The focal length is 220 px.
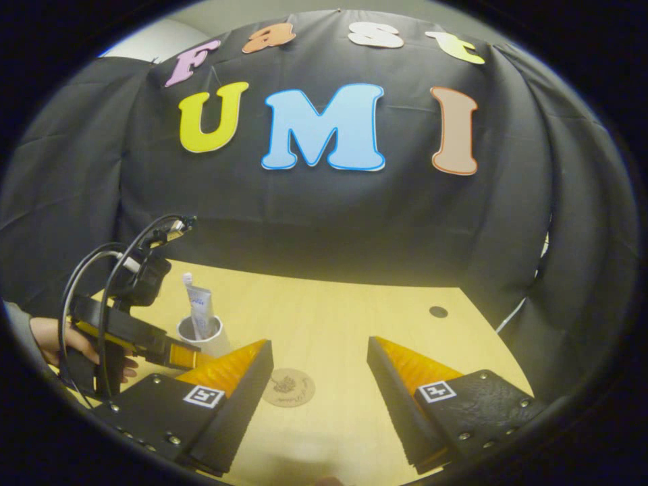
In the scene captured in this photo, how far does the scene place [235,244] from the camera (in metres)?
0.674

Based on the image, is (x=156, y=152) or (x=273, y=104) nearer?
(x=273, y=104)

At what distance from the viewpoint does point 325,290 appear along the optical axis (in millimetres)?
572

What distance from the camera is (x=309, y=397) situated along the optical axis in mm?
241

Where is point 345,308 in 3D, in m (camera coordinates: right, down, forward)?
(0.051, 0.177, 0.490)

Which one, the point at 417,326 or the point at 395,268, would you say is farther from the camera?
the point at 395,268

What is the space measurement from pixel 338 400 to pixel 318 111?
72.3cm

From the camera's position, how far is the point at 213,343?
270 millimetres

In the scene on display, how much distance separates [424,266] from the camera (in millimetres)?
588

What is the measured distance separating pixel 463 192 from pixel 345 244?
0.379 meters

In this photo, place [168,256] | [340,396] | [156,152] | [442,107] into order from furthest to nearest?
[168,256] → [156,152] → [442,107] → [340,396]

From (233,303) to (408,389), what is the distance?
0.476m

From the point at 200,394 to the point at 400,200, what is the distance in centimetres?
57.6

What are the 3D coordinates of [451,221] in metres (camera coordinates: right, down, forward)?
(0.354, -0.069, 0.525)

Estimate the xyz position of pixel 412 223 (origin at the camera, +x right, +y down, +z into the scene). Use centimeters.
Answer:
(24.1, -6.0, 55.0)

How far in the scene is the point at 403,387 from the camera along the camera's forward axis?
0.076 m

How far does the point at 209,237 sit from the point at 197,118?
50.0cm

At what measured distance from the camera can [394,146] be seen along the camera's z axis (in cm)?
48.5

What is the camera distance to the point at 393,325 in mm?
432

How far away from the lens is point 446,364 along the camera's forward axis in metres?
0.303

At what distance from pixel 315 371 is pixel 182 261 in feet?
2.387

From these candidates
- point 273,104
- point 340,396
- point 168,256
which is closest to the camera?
point 340,396

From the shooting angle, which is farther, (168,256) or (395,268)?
(168,256)
